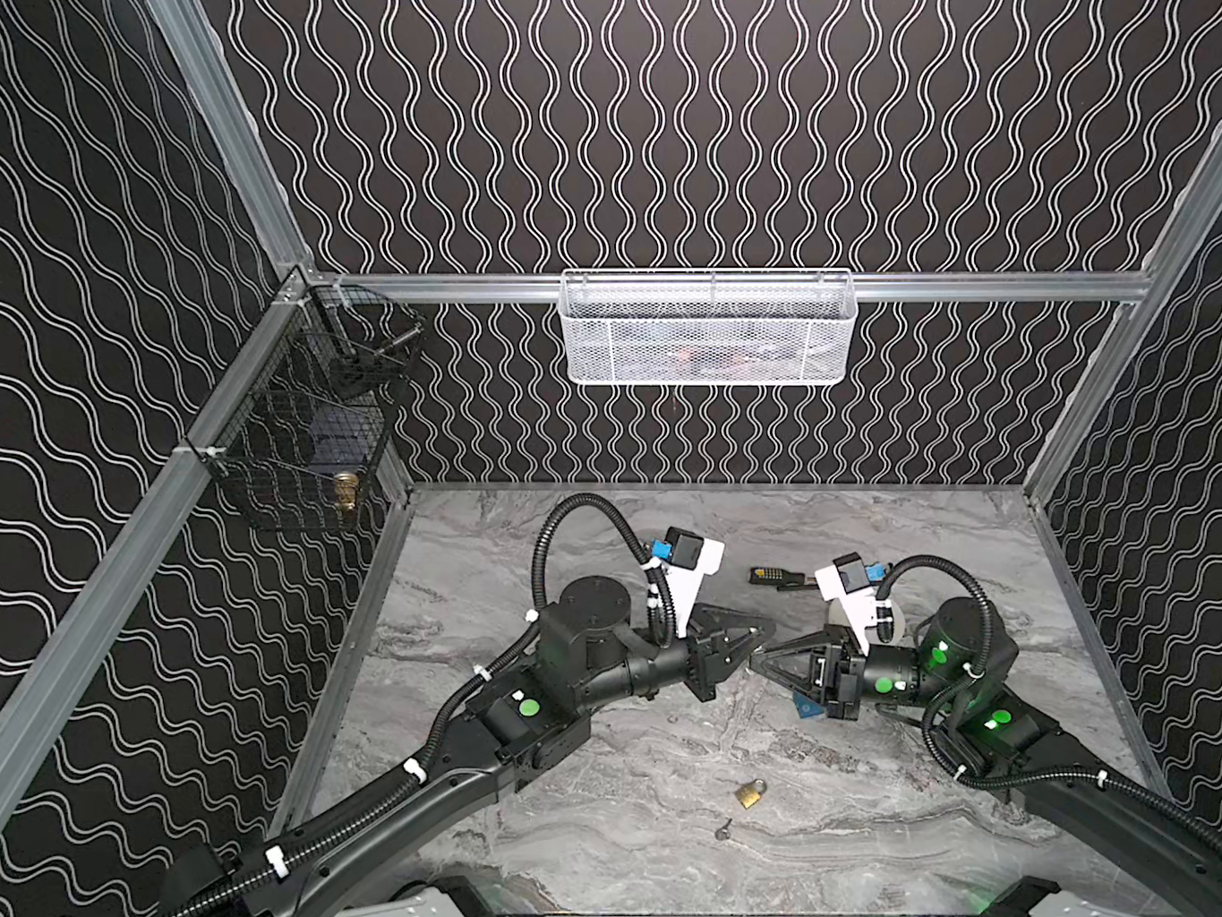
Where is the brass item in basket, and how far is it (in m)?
(346, 483), 0.820 m
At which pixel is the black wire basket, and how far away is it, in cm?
(303, 431), 94.3 cm
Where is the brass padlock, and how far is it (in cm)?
(749, 794), 86.5 cm
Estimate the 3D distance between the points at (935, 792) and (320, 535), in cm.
95.8
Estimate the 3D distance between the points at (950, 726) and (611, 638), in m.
0.316
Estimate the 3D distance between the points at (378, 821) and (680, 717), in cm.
53.7
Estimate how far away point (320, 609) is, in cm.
102.3
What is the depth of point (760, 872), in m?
0.822
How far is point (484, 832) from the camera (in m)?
0.848
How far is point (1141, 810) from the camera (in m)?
0.494
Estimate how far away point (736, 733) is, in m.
0.928
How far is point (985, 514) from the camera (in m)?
1.190
